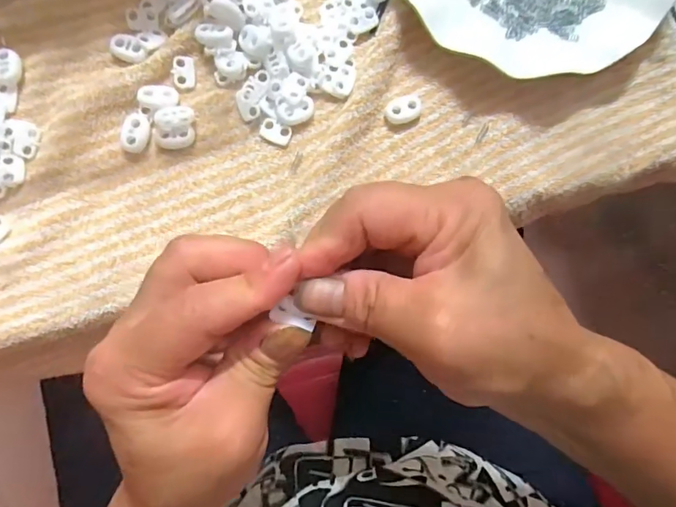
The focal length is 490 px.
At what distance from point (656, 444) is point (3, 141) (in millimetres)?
356

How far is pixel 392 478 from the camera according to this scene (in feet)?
0.87

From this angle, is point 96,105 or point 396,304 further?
point 96,105

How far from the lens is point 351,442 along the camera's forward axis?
1.043ft

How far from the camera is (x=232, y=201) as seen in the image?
11.35 inches

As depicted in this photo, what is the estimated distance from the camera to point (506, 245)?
158mm

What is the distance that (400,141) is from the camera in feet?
0.98

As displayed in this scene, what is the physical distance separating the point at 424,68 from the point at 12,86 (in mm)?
246

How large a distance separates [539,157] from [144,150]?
0.24 metres

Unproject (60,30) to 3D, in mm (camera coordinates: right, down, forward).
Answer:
(-167, -134, 293)

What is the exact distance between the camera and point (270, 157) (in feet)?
0.96

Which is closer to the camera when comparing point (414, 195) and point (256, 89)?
point (414, 195)

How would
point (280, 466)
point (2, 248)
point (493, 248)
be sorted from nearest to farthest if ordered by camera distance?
point (493, 248)
point (2, 248)
point (280, 466)

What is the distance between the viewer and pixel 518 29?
303 mm

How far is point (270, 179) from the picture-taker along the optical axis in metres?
0.29

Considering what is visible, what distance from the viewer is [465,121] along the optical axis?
30.1 centimetres

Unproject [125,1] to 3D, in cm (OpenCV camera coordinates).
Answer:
(-12.9, -15.3, 29.7)

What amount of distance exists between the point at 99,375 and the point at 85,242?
0.14m

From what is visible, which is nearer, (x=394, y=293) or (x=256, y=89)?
(x=394, y=293)

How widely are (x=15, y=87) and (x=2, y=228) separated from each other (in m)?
0.09

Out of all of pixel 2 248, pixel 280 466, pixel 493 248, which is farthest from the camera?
pixel 280 466

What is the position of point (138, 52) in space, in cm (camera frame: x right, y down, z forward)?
(-11.8, -11.9, 28.9)

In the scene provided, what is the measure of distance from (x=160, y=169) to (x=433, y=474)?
0.778 feet
